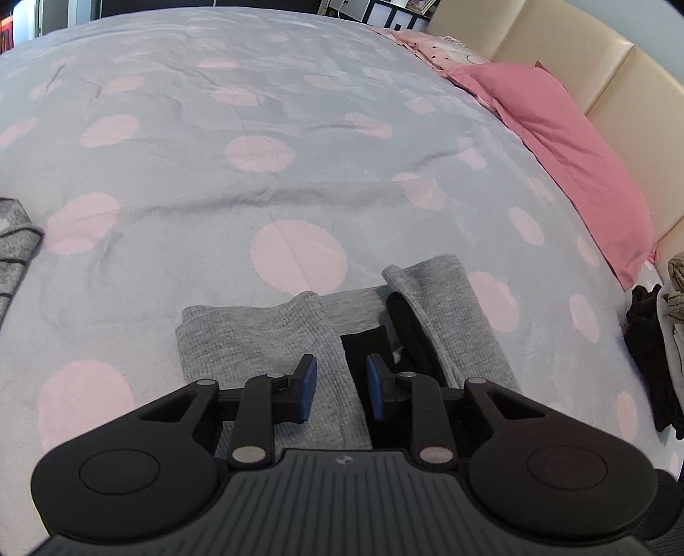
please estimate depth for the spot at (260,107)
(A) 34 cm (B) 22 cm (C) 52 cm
(A)
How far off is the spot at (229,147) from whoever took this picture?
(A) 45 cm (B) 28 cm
(B)
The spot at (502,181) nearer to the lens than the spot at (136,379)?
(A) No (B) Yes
(A)
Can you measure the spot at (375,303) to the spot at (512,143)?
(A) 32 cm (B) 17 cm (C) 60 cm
(C)
